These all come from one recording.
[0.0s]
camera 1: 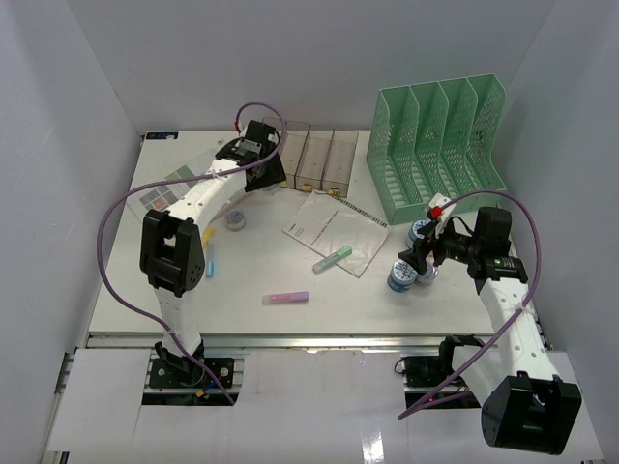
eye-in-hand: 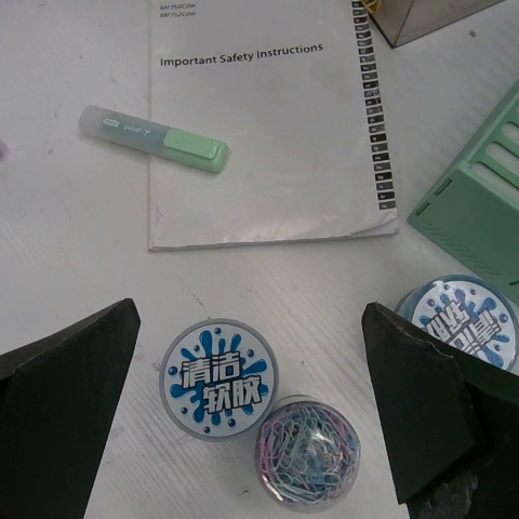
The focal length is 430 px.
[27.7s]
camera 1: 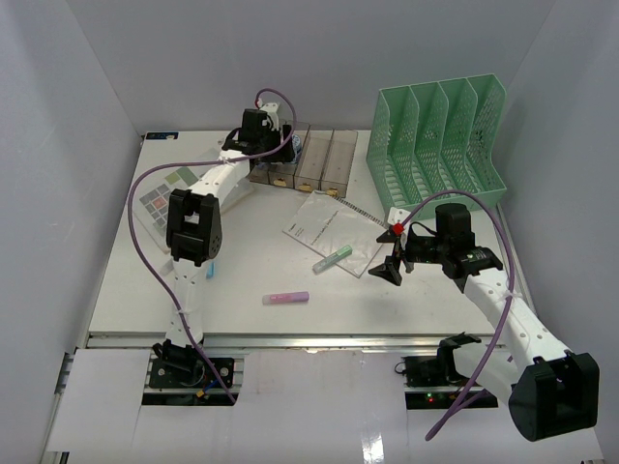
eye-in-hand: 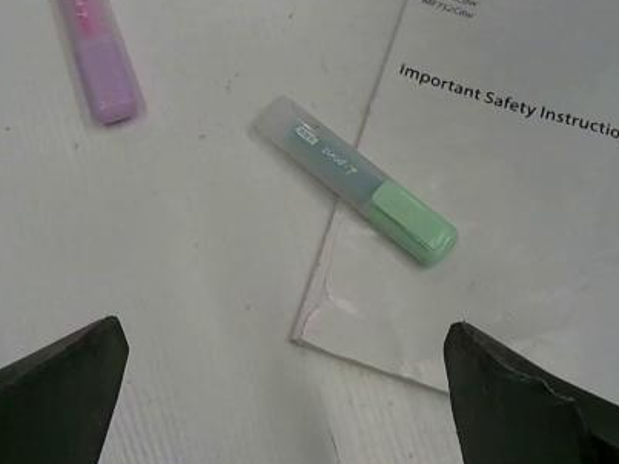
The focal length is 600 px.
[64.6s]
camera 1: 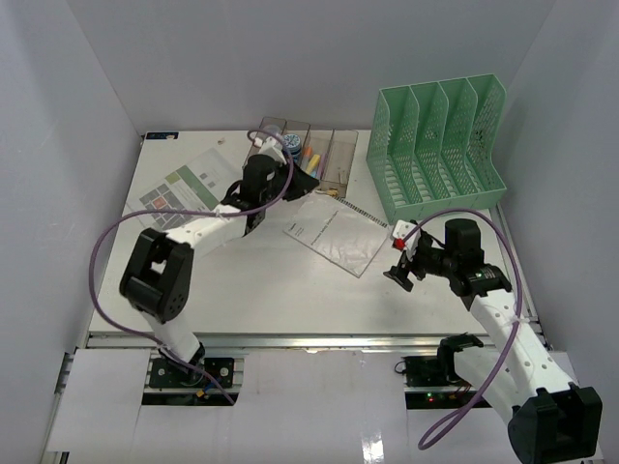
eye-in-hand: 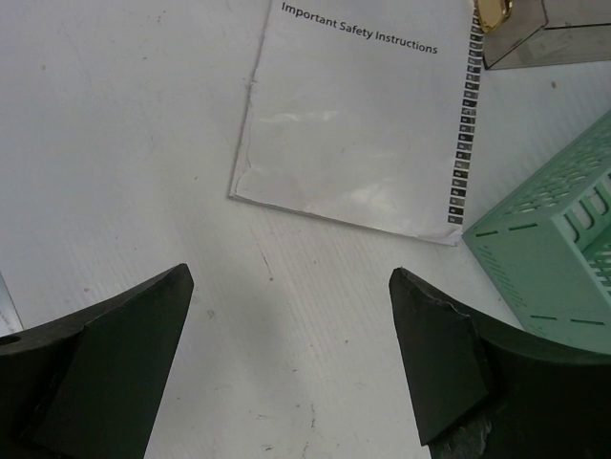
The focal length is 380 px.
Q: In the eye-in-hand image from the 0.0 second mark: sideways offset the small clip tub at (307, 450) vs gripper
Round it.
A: Right by 1 inch
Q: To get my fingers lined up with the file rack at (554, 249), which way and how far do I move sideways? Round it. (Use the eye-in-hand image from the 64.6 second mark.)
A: Right by 7 inches
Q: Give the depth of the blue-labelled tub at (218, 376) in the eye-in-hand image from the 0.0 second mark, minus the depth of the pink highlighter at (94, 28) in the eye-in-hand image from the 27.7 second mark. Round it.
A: -4 inches
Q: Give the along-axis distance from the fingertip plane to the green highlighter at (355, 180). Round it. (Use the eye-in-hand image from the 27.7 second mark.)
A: 6 inches
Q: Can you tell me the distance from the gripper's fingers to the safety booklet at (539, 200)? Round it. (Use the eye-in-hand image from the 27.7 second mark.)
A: 8 inches
